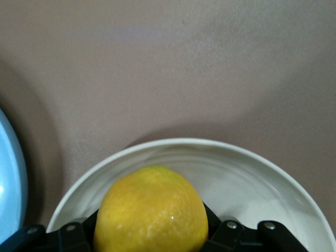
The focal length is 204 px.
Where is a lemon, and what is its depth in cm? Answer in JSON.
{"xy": [152, 210], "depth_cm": 10.0}
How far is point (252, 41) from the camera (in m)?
0.134
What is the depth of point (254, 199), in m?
0.132
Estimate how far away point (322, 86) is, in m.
0.135
